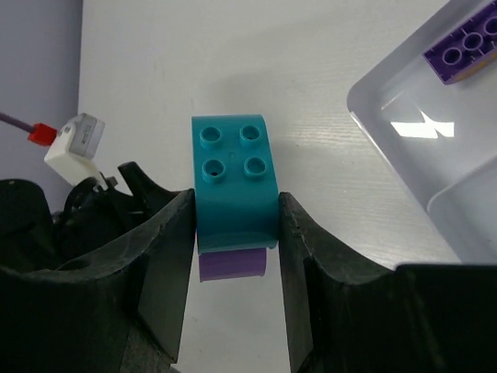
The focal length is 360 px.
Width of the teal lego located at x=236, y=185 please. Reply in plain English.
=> It's about 3cm across.
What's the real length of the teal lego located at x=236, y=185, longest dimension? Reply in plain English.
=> It comes to about 6cm.
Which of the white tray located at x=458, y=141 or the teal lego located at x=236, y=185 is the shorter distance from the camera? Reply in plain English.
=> The teal lego is closest.
